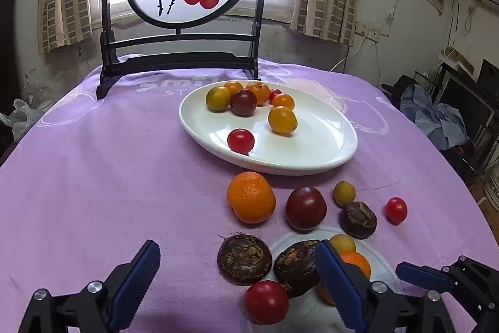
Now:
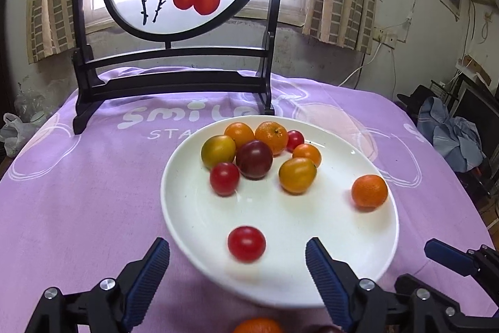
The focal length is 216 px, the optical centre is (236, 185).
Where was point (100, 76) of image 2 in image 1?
[118, 58]
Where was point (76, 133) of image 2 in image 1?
[99, 98]
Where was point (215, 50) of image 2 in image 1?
[215, 36]
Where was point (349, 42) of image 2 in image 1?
[333, 35]
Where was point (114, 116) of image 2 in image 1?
[132, 86]
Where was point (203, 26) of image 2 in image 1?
[206, 17]
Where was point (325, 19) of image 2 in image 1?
[310, 15]
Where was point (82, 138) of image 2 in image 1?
[105, 99]
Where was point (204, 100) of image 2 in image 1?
[205, 75]
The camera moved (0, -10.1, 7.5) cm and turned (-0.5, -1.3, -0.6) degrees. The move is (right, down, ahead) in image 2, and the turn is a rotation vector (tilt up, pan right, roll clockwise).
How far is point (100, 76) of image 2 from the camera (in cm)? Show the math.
In image 1: (118, 58)
Lens distortion: too large to triangulate
Depth by eye ≈ 41.8 cm
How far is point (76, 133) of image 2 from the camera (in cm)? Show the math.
In image 1: (99, 98)
Lens distortion: too large to triangulate
Depth by eye ≈ 30.0 cm
